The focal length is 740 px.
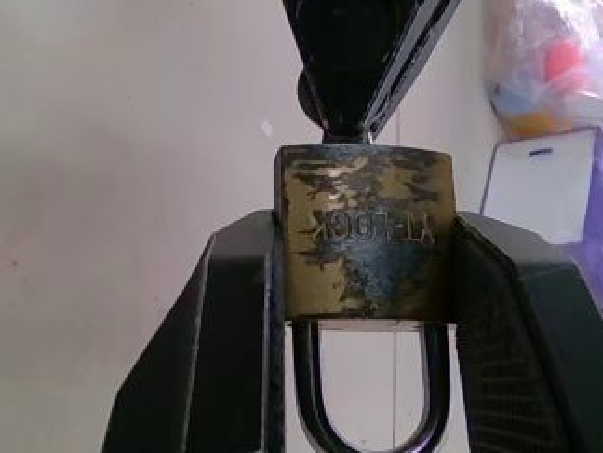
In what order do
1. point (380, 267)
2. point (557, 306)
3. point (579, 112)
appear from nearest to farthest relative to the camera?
point (557, 306)
point (380, 267)
point (579, 112)

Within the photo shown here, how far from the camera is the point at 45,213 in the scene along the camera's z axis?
0.179 meters

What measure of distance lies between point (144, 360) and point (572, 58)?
49.5 centimetres

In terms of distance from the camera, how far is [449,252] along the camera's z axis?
0.099m

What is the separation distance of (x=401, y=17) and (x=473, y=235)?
3.3cm

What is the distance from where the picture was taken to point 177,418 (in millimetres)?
64

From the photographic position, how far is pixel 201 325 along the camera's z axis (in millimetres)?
72

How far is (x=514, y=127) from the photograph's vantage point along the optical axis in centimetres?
50.7

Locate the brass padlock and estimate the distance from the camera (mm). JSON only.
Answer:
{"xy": [369, 233], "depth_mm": 97}

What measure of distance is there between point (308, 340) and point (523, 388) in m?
0.034

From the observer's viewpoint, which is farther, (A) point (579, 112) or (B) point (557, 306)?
(A) point (579, 112)

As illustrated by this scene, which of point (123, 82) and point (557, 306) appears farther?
point (123, 82)

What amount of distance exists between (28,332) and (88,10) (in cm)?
9.3

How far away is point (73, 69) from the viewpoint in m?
0.195

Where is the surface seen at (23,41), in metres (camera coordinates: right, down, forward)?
(-0.071, -0.047, 0.180)

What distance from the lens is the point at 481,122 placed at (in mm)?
502

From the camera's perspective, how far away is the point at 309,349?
0.322 feet

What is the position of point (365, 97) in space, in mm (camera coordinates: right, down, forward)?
(9, -19, 107)
